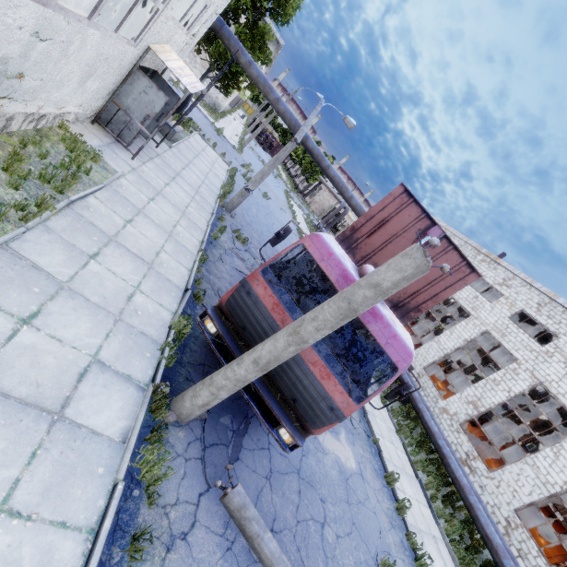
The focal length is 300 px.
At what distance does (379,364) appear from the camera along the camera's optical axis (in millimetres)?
6116

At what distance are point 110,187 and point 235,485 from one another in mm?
7658

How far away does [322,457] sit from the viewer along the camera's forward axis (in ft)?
25.5

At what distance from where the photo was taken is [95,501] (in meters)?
3.55

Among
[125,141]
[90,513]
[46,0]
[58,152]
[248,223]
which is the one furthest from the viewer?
[248,223]

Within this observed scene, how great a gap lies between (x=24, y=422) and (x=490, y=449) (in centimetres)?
2412

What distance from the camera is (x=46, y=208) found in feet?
18.2

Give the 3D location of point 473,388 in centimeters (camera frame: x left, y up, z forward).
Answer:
(-1212, -668, 1882)

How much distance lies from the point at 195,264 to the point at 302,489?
6.24 m

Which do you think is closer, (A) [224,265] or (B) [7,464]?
(B) [7,464]

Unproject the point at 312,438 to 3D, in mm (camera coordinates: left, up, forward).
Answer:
(-769, -4152, 7981)

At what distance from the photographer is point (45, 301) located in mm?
4576

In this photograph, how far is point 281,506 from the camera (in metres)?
5.70

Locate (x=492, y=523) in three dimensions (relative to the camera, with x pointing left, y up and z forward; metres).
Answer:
(-8.62, -9.85, 12.21)

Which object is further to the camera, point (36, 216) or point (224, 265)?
point (224, 265)

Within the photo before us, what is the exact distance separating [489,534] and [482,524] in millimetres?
323

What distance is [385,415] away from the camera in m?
14.1

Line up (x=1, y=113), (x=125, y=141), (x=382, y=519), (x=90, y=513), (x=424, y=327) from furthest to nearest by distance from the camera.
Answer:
(x=424, y=327), (x=125, y=141), (x=382, y=519), (x=1, y=113), (x=90, y=513)

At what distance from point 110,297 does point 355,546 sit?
24.6ft

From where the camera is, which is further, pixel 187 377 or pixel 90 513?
pixel 187 377

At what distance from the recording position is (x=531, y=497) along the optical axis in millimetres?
14233

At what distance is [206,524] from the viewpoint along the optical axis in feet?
14.4

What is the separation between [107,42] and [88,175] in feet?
9.86
